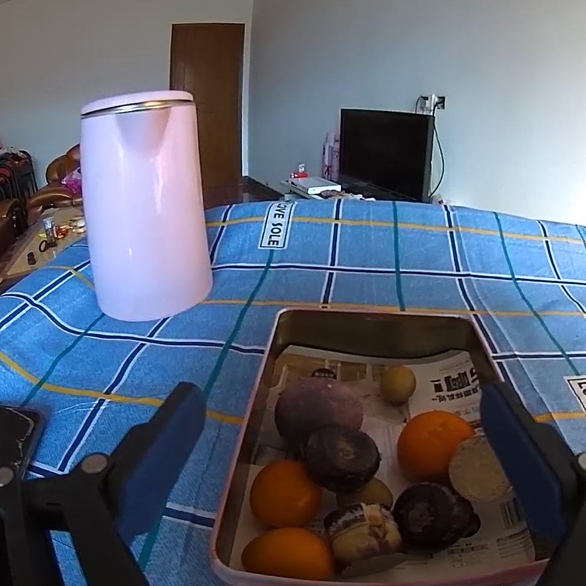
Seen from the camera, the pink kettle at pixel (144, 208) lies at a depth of 293 millimetres.
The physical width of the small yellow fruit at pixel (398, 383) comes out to 26 millimetres.
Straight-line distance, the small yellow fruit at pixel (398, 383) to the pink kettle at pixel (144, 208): 260 millimetres.
